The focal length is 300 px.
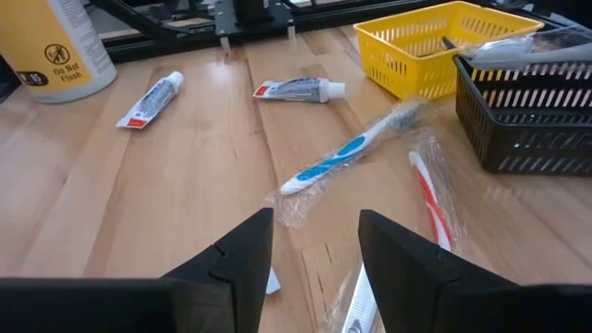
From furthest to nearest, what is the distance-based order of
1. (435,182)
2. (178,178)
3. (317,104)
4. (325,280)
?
(317,104) → (178,178) → (435,182) → (325,280)

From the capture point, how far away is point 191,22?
564 millimetres

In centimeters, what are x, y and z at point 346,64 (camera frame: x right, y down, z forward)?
(6.9, -13.5, 39.0)

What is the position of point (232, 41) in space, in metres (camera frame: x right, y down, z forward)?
(-0.095, -0.200, 0.470)

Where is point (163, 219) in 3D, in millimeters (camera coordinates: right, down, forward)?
(-97, 38, 223)

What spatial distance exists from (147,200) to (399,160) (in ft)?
0.680

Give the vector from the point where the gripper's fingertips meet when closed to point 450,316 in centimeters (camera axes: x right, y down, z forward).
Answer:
(1.9, 0.9, -5.3)

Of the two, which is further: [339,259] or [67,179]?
[67,179]

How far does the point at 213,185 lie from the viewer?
246 mm

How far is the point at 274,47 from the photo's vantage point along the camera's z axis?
17.87 inches

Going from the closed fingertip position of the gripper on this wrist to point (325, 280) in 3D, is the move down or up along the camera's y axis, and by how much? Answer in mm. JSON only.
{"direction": "down", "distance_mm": 48}

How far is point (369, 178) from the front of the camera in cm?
23.6

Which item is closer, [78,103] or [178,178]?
[178,178]

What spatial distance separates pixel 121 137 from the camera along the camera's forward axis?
311 millimetres

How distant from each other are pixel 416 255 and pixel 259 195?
0.566 ft

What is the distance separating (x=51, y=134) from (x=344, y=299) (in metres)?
0.355

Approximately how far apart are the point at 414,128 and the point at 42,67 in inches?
16.63

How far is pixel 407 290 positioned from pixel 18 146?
40.6 centimetres

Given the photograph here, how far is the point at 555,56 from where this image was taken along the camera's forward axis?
0.249m

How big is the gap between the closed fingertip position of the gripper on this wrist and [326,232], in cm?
9.8

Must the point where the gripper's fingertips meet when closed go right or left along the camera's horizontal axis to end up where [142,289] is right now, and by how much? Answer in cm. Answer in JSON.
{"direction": "left", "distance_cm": 2.8}

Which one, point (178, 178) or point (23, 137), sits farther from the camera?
point (23, 137)

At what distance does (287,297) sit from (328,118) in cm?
18.3

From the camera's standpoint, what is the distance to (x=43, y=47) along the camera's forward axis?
1.114 feet

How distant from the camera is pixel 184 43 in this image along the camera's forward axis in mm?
467

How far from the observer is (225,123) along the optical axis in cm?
31.3

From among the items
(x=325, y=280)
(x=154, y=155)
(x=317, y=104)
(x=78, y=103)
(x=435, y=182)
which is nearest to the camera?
(x=325, y=280)
